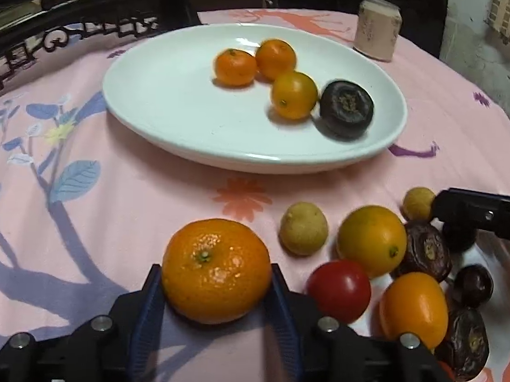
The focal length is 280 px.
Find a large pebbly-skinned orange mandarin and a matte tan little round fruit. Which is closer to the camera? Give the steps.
Large pebbly-skinned orange mandarin: pixel (216, 269), depth ≈ 9.8 cm
Matte tan little round fruit: pixel (303, 228), depth ≈ 12.8 cm
Compare the depths: 9.8 < 12.8
Answer: large pebbly-skinned orange mandarin
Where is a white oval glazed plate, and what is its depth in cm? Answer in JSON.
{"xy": [167, 100], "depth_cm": 22.6}
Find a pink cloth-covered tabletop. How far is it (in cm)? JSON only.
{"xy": [121, 205], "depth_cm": 16.0}
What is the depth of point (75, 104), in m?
0.246
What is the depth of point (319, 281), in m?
0.107
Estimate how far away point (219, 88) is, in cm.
24.0
